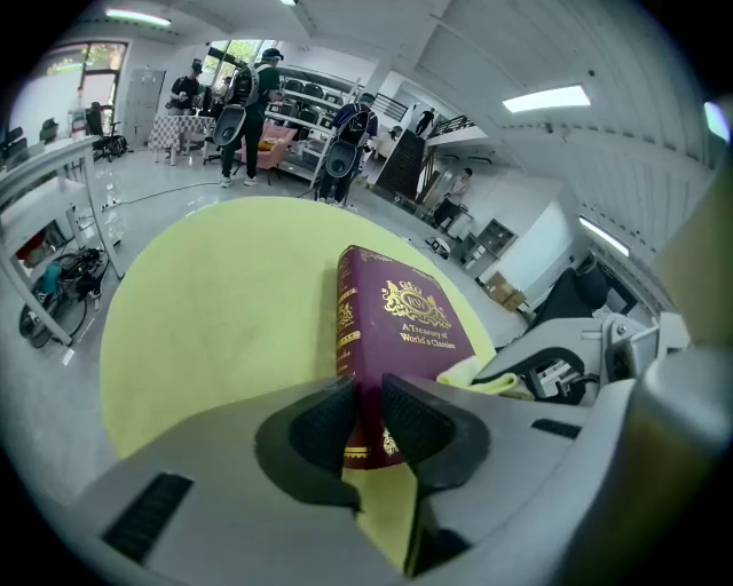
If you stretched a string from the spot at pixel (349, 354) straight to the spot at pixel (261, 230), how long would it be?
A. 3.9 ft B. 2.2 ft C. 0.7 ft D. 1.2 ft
C
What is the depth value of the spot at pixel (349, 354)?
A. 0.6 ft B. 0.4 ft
B
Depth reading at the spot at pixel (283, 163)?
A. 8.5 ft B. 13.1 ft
A
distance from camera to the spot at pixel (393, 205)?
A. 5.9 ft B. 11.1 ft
B
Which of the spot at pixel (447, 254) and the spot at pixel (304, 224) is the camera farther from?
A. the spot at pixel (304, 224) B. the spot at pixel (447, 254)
B
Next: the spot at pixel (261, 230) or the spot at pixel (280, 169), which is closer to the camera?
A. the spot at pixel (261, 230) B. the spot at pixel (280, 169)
A
